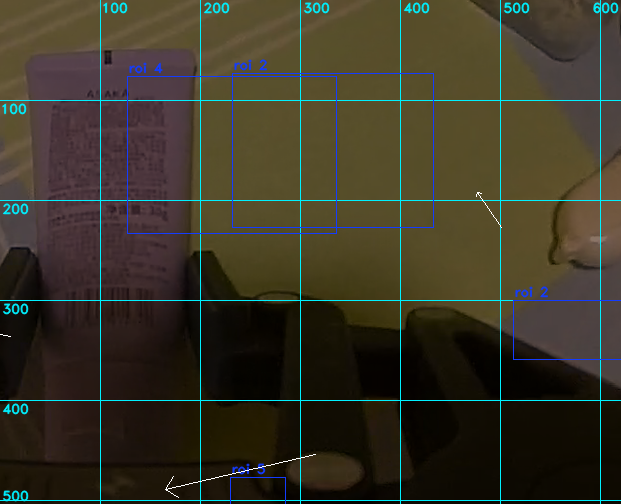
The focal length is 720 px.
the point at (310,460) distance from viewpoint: 0.071 m.
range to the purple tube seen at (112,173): 0.123 m.
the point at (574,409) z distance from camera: 0.080 m.
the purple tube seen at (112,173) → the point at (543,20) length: 0.148 m.
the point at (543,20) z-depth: 0.208 m.
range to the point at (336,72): 0.203 m.
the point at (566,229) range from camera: 0.199 m.
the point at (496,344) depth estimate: 0.095 m.
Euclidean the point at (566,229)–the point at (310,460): 0.149 m.
